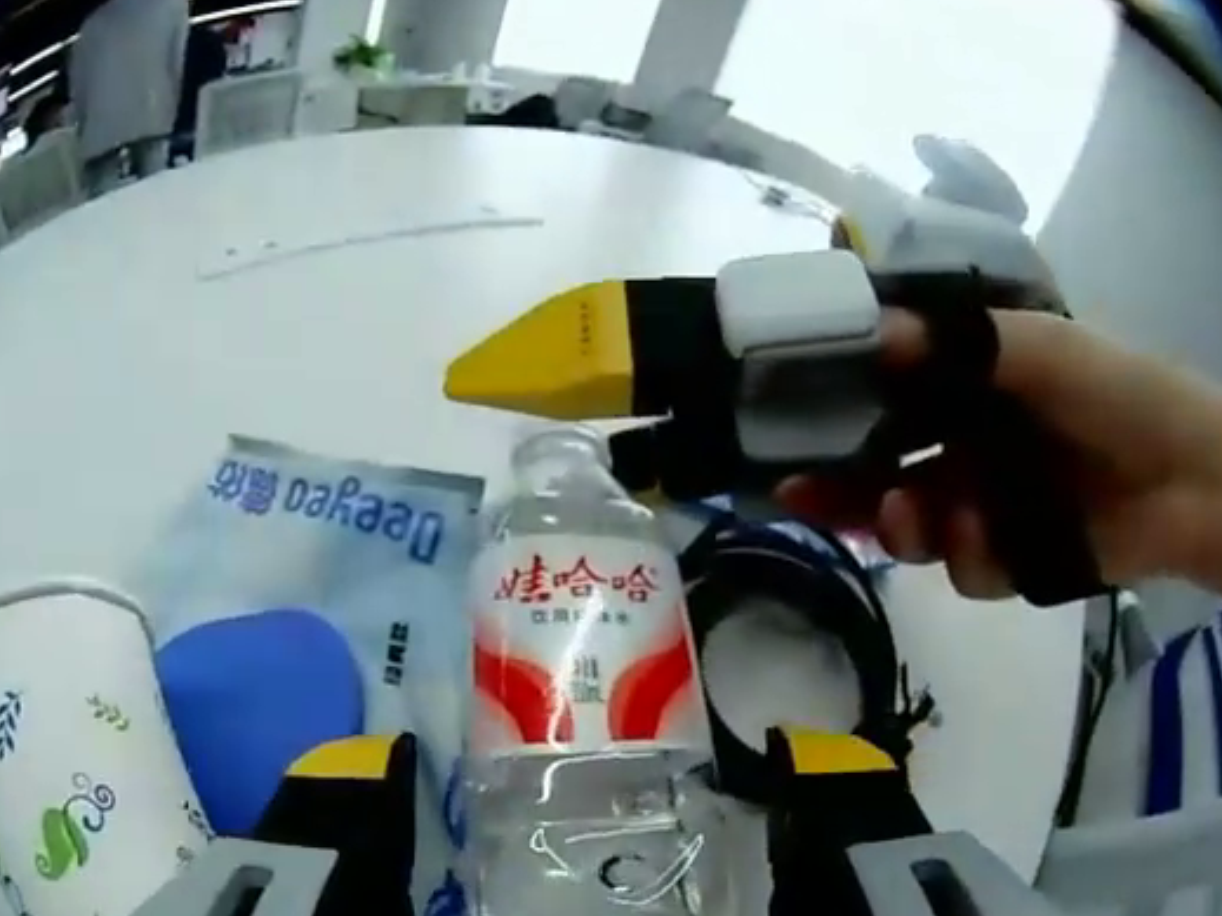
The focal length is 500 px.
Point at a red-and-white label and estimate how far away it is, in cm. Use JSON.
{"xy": [582, 627], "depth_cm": 9.5}
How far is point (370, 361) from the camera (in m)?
0.218
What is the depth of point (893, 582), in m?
0.207
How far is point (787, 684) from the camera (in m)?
0.161
